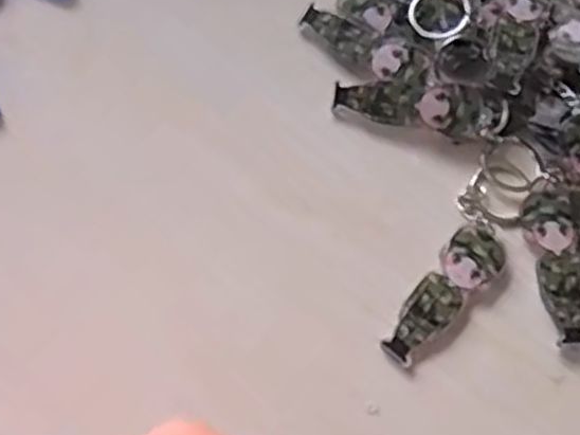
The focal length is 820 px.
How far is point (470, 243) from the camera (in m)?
0.306
